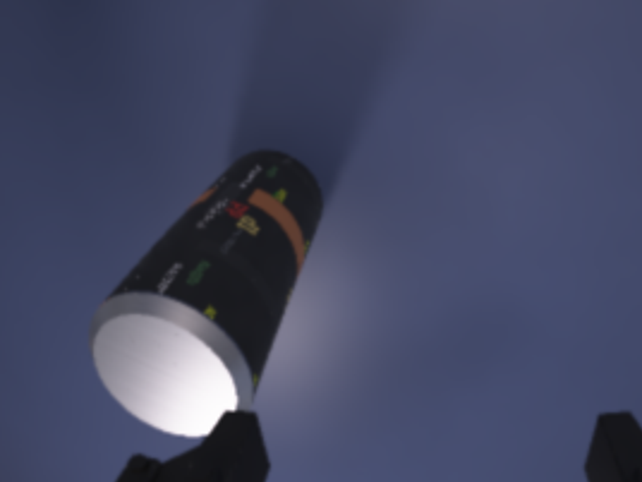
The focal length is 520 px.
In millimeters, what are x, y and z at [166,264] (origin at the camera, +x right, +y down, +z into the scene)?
(-45, 7, 146)

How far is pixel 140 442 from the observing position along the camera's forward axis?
1.221 feet

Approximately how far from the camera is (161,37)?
0.231 m

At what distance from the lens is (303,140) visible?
0.242 meters

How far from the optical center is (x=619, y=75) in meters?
0.200

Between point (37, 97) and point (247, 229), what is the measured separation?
17.7 cm

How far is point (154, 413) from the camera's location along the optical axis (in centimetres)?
14.9

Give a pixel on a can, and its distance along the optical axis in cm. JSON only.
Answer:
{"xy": [209, 296], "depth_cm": 13.9}

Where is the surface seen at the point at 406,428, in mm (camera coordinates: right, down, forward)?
(52, 121, 317)

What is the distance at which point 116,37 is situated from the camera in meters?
0.234

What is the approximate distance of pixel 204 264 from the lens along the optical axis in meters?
0.149

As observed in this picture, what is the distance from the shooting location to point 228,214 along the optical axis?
17.8 centimetres
